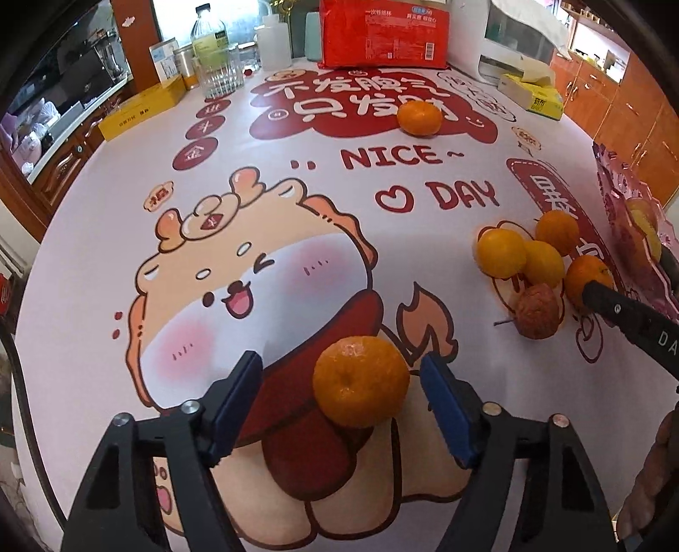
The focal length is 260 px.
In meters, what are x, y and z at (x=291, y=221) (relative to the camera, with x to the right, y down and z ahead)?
(-0.032, -0.046, 0.174)

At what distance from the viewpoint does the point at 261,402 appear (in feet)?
0.40

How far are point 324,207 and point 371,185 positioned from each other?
42 mm

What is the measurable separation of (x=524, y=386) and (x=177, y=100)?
62.3 centimetres

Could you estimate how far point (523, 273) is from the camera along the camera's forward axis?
0.491ft

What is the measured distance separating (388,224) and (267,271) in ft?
0.28

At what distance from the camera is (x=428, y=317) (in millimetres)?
142

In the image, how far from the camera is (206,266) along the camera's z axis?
15.9cm

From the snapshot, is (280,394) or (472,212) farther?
(472,212)

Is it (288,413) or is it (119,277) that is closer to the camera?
(288,413)

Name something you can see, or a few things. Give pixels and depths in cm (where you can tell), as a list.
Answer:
- tissue box (532, 96)
- yellow box (140, 111)
- red package (384, 31)
- lone tangerine (419, 117): 20.4 cm
- white appliance (509, 43)
- glass (221, 71)

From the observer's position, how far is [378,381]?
97 mm

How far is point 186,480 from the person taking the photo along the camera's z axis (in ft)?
0.14

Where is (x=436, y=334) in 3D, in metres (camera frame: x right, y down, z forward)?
(0.055, 0.026, 0.137)

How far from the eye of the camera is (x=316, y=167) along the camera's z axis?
20.2 centimetres

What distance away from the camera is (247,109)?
0.27 meters

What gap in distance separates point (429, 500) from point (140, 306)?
0.22m

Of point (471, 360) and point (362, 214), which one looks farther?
point (362, 214)
